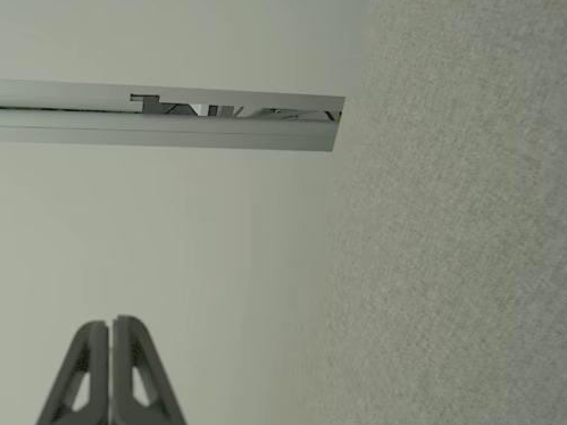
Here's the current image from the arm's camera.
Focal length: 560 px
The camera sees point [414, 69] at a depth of 12 inches.
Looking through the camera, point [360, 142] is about 15 inches away.
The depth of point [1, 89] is 22 inches.
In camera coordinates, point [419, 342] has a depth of 11 inches.
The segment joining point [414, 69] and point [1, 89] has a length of 17 inches.
